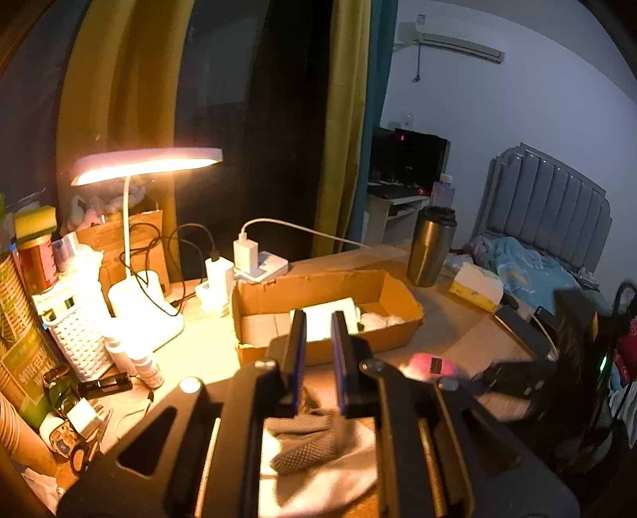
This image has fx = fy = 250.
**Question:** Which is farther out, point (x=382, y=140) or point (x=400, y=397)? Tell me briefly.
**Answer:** Point (x=382, y=140) is further.

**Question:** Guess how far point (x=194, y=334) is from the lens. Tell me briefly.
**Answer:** 326 millimeters from the camera.

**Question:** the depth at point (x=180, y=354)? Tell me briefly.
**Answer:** Point (x=180, y=354) sits about 287 millimeters away.

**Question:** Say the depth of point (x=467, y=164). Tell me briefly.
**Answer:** Roughly 1677 millimeters.

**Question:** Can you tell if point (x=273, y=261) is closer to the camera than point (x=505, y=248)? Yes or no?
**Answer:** Yes.

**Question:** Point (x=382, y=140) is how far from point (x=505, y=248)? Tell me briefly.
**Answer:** My estimate is 1174 millimeters.

